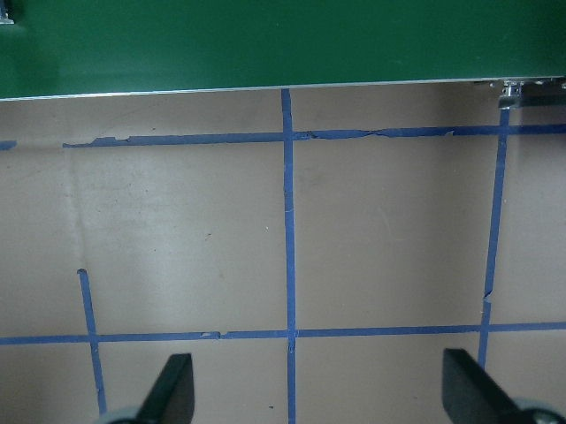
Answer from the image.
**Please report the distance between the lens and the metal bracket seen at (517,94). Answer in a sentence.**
The distance between the lens and the metal bracket seen at (517,94) is 401 mm.

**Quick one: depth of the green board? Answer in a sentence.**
The green board sits 366 mm from the camera.

